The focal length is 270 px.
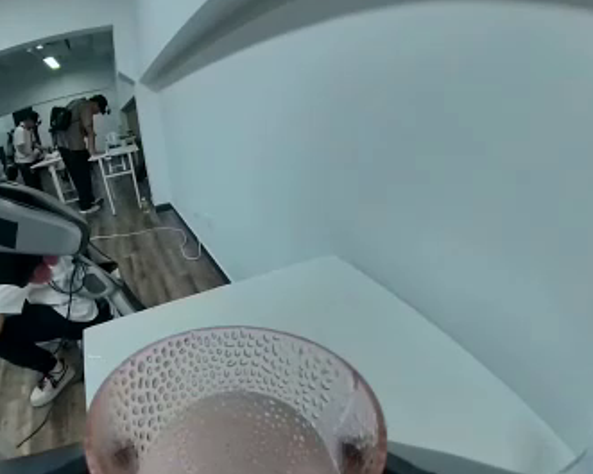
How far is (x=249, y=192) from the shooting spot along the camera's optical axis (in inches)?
48.22

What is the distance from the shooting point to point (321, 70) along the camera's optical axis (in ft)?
2.338

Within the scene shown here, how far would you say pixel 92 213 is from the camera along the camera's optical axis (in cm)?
310.4

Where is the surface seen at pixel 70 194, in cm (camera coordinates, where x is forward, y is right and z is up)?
(326.8, -325.6, 83.4)

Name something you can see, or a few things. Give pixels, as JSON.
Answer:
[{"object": "dimpled pink glass cup", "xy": [232, 457]}]

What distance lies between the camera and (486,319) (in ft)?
1.466

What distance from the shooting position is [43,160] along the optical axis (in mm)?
2977

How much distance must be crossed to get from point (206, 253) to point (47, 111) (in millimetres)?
4292

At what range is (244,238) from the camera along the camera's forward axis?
137.8cm

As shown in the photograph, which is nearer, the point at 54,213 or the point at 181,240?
the point at 54,213

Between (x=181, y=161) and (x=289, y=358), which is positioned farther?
(x=181, y=161)

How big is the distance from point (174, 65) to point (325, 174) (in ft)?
5.815

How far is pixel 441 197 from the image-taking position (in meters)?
0.511

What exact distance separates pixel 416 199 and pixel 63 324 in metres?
1.326

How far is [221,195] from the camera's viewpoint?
1554 millimetres

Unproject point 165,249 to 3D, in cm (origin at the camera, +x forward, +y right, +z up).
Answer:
(225.4, -115.6, -7.5)

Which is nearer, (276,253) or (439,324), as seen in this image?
(439,324)

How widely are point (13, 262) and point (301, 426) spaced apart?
24.6 cm
